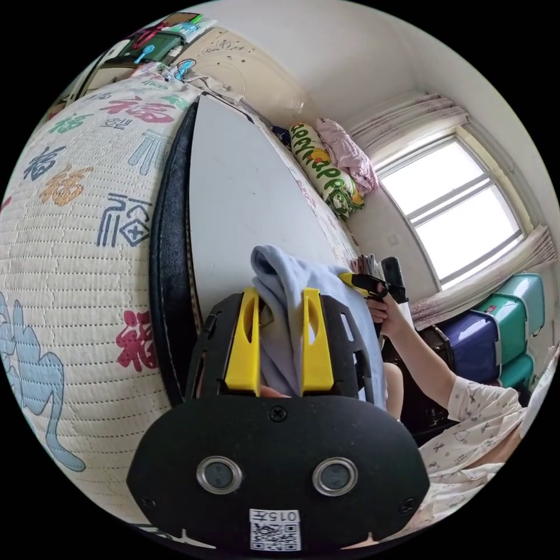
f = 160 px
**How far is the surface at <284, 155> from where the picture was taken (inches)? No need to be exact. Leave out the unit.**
44

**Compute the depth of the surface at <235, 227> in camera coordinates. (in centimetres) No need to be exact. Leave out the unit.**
26

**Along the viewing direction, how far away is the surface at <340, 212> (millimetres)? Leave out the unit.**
1684

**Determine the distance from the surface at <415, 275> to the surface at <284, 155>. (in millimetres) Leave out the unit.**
1770

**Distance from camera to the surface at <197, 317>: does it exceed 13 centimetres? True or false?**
True

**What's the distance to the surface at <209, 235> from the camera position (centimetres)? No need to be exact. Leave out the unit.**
21

